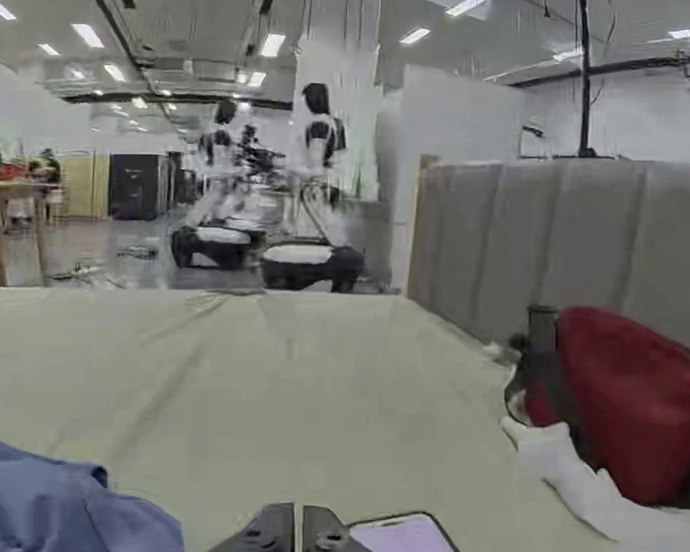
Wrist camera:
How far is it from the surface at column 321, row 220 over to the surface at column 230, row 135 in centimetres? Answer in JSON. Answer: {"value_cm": 126}
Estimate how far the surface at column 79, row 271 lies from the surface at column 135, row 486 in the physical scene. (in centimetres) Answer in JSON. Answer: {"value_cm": 322}
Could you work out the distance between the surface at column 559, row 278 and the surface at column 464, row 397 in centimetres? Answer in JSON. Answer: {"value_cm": 23}
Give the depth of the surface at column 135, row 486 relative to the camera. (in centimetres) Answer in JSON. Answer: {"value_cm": 28}
